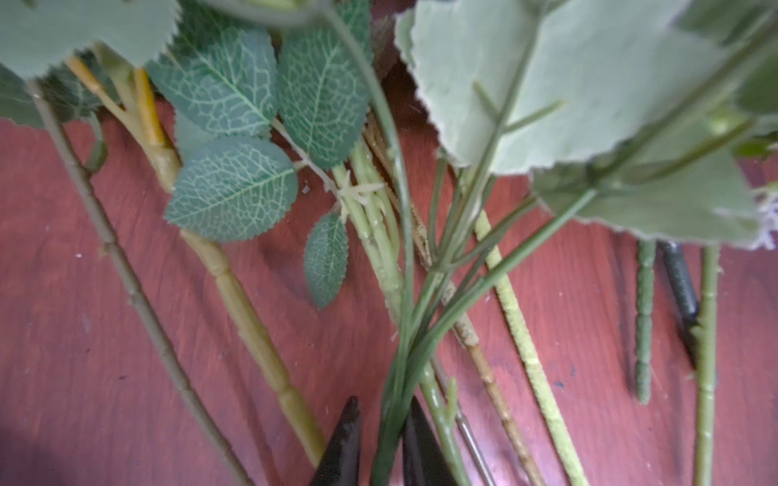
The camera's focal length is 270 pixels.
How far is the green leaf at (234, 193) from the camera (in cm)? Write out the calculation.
Real span ≈ 3.2 cm
Opposite edges: (218, 240), (254, 137)
Span in pixels = √((254 − 218)² + (240 − 137)²) = 109 px
Distance from the camera = focal length × real span ÷ span in pixels = 270 × 3.2 ÷ 109 = 7.9 cm
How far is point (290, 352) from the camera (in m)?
0.11
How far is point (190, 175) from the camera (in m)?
0.08
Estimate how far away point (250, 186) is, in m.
0.09
